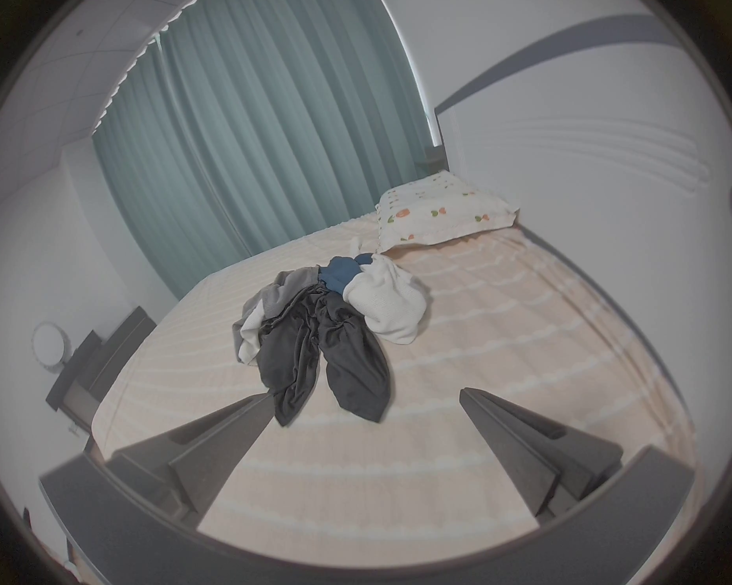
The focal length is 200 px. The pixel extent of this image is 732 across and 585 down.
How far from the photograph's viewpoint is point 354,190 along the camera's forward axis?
1.386 m

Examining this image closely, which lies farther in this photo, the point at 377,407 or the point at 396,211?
the point at 396,211

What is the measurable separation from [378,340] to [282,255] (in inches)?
35.38

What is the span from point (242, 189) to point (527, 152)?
1798 mm

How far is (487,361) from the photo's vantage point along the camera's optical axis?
0.274m

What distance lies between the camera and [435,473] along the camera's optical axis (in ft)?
0.599

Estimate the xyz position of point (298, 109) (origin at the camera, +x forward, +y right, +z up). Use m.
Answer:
(1.042, -0.444, 1.233)

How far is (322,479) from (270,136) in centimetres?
176.6

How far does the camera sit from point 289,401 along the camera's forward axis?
32.1cm

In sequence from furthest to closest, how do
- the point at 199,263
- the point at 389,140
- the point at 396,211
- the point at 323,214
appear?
the point at 199,263, the point at 323,214, the point at 389,140, the point at 396,211

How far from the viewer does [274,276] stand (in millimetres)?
863

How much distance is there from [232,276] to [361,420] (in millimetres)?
1240

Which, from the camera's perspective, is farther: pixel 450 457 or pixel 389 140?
pixel 389 140

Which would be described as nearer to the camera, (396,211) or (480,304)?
(480,304)

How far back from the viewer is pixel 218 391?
1.298ft

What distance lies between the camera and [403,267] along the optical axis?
543 mm

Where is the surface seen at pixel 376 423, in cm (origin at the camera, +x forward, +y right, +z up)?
(26.0, 1.5, -18.7)

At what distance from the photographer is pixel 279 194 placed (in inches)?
55.65

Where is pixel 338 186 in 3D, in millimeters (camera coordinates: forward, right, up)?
(1372, -193, 766)

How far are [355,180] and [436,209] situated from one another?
0.988m

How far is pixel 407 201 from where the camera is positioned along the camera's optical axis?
0.729 m

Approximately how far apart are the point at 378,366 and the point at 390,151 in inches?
56.74

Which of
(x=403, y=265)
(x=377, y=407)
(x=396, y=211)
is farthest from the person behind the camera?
(x=396, y=211)
